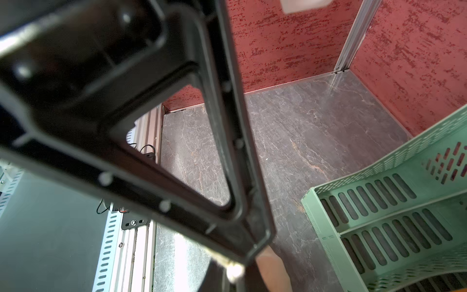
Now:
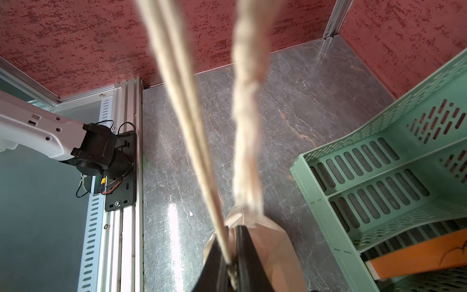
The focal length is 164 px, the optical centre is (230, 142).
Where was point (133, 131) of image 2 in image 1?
[153, 153]
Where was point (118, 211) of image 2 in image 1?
[133, 230]
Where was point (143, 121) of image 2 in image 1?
[162, 143]
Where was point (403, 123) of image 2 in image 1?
[418, 161]
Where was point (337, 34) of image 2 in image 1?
[348, 69]
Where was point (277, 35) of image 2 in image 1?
[289, 69]
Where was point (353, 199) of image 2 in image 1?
[367, 237]
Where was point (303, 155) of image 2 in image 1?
[314, 189]
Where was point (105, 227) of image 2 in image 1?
[120, 245]
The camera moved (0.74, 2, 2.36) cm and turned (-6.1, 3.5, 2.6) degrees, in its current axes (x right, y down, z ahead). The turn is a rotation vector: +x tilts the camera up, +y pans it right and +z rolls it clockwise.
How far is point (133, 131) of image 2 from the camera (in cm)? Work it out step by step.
Match in image 1: (153, 153)
Lens distortion: small
Corrected for the turn = (153, 153) rotated by (6.1, -3.5, -2.6) degrees = (141, 139)
Disparity in x = 141 - 133 = 8 px, too small to triangulate
Estimated depth: about 47.3 cm
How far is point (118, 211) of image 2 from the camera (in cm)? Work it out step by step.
Match in image 1: (133, 230)
Lens distortion: small, but non-square pixels can throw off triangulation
Estimated depth: about 39.0 cm
